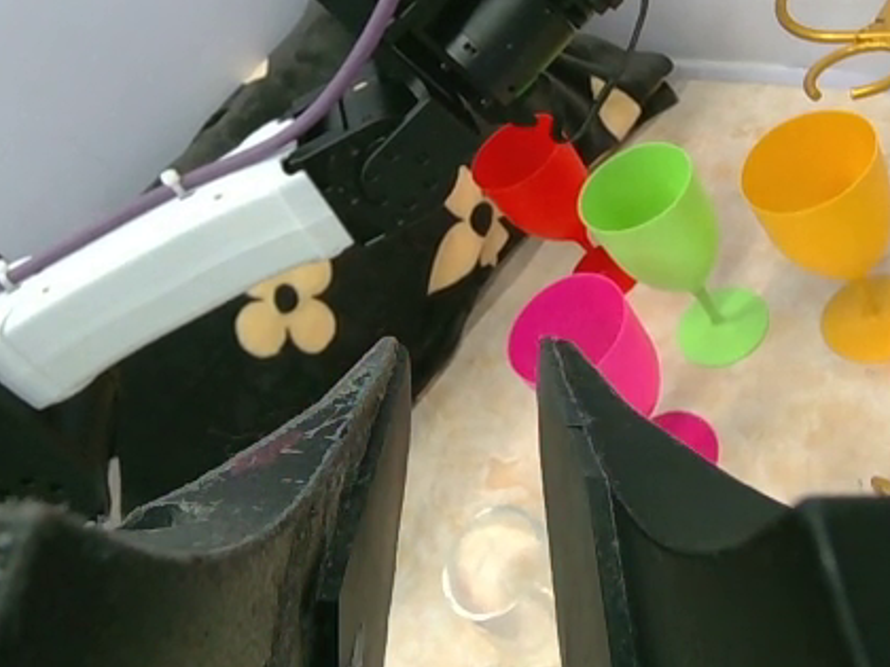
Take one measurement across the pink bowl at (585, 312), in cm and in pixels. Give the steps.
True size ≈ 9.0 cm
Opposite edges: (518, 318), (655, 354)
Size in the image = sqrt((655 - 518)^2 + (354 - 318)^2) = 142 px
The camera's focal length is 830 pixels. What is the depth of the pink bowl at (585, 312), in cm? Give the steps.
Distance from the camera = focal length * true size / size in the image = 830 * 9.0 / 142 = 52.6 cm
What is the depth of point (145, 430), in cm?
69.3
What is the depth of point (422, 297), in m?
0.768
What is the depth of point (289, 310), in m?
0.711
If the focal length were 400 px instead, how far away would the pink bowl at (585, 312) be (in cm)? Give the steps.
Distance from the camera = focal length * true size / size in the image = 400 * 9.0 / 142 = 25.4 cm
